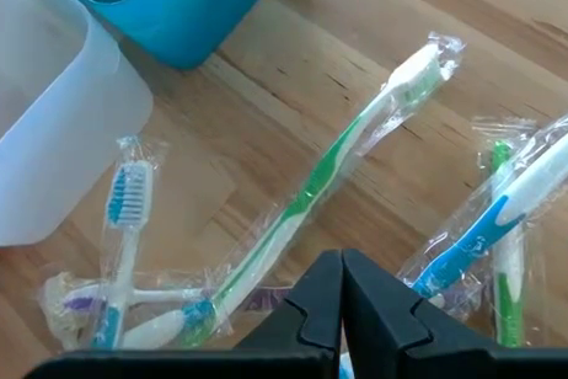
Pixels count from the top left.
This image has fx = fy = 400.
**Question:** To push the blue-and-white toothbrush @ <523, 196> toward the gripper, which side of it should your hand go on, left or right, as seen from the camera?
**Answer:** Right.

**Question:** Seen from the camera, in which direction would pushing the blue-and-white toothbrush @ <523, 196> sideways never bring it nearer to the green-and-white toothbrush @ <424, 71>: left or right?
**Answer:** Right.

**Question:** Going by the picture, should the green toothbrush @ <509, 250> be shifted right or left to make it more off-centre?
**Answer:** Right.

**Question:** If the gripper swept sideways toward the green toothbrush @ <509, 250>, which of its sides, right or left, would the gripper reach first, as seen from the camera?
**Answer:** Left.

